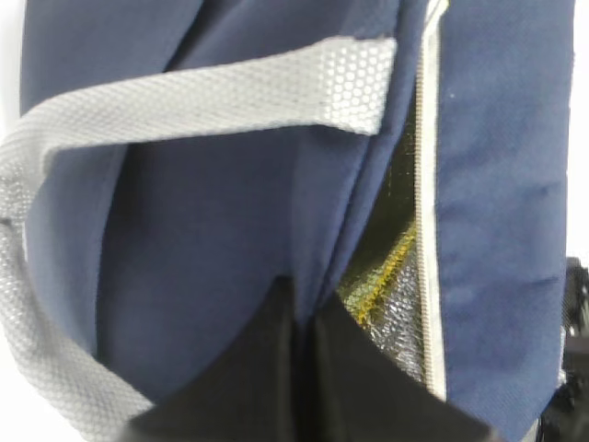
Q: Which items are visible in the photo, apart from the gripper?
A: Navy fabric bag, grey woven strap, pale zip edging, yellow trim
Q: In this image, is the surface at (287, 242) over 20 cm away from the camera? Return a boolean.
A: False
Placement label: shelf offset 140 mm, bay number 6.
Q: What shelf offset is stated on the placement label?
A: The stated shelf offset is 140 mm.
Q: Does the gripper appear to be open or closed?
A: It appears closed.
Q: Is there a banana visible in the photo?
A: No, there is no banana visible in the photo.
